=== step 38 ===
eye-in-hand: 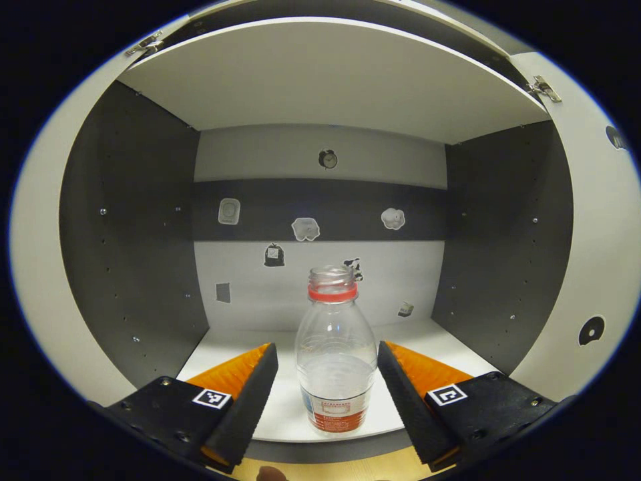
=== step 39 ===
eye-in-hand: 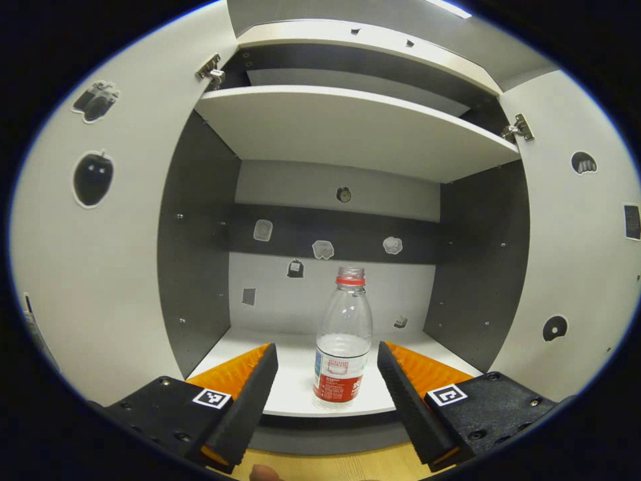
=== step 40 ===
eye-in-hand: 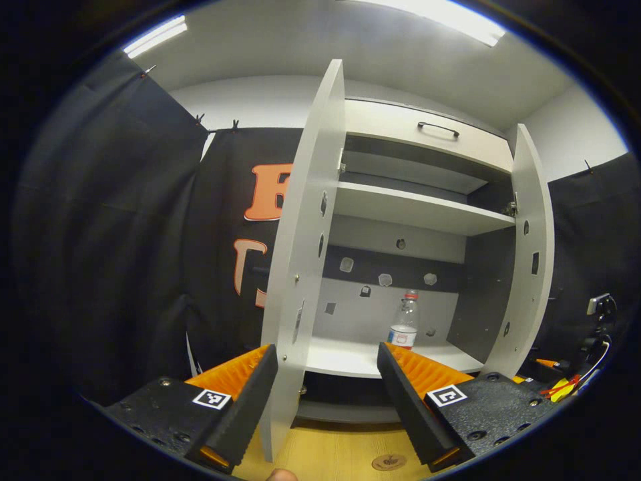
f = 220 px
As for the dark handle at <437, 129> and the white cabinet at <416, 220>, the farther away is the white cabinet.
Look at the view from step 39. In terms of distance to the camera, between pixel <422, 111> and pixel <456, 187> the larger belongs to pixel <456, 187>.
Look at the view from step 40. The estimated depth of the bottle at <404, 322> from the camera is 39.5 cm.
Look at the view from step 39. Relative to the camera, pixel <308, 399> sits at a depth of 21.7 cm.
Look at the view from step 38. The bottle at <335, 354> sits 11.9 cm from the camera.
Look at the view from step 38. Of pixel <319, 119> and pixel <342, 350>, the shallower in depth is pixel <342, 350>.
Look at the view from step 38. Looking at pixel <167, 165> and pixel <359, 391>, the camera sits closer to pixel <359, 391>.
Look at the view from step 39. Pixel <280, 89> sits 18.7 cm from the camera.
